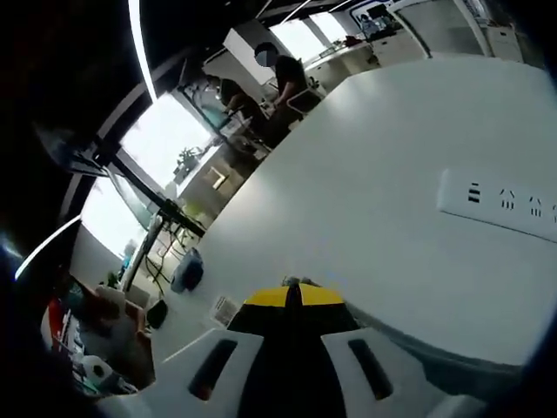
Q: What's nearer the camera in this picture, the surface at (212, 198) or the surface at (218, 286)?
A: surface at (218, 286)
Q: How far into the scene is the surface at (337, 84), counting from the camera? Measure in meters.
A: 2.34
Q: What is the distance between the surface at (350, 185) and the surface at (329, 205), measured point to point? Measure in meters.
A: 0.04
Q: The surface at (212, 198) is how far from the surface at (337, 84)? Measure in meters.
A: 2.45
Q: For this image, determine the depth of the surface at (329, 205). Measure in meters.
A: 0.24
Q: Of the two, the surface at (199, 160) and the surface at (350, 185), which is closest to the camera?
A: surface at (350, 185)
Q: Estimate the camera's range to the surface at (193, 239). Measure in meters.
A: 2.58
